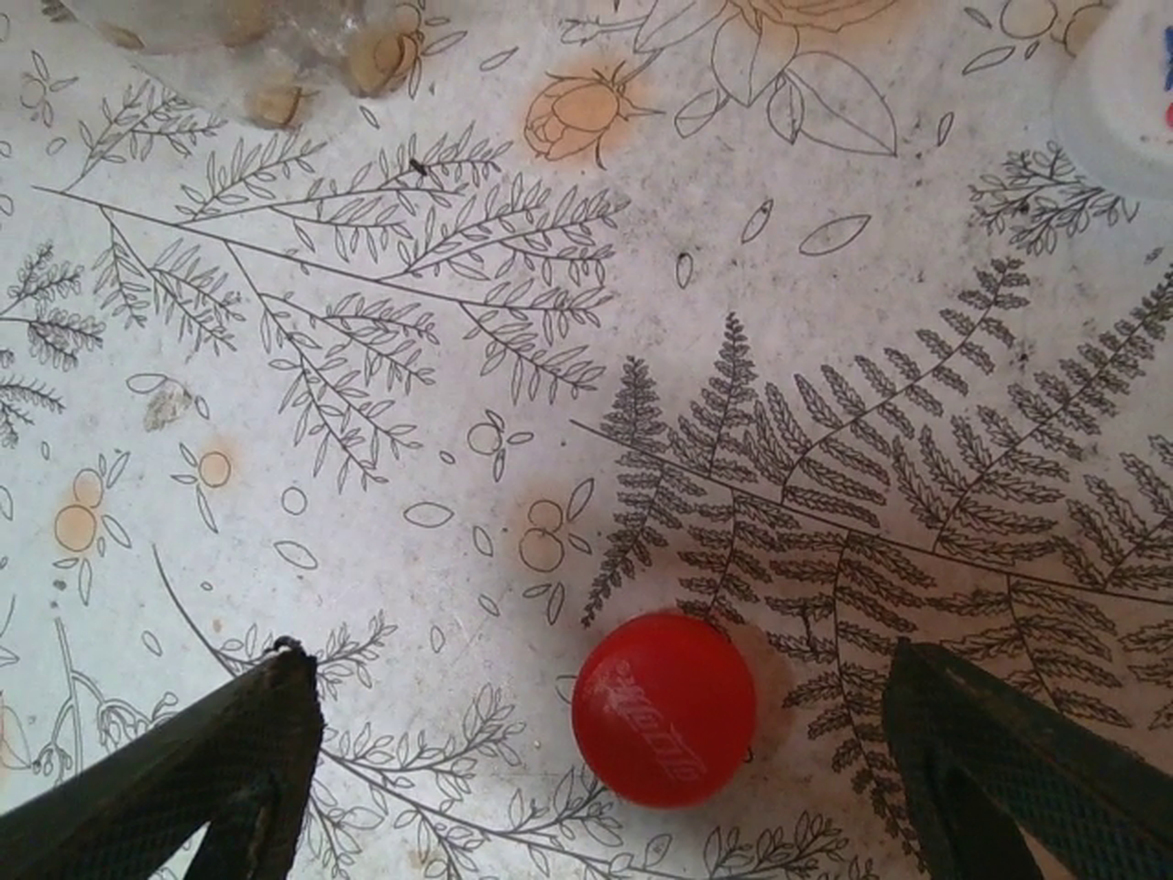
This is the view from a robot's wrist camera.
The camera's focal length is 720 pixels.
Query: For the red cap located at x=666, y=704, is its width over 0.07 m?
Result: No.
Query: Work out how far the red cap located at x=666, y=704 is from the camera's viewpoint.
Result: It's 11.5 cm away.
